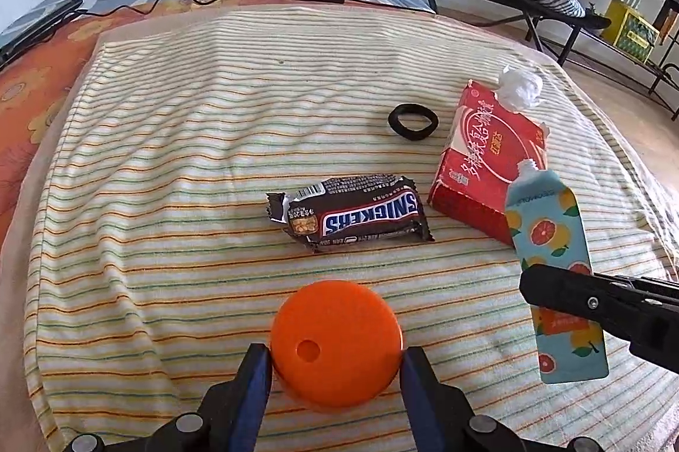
The orange round lid at (336, 341) lies at roughly 11.3 cm from the camera.
The striped blanket at (191, 174) lies at roughly 18.5 cm from the camera.
The span of the orange round lid at (336, 341) from edge to edge is 4.3 cm.
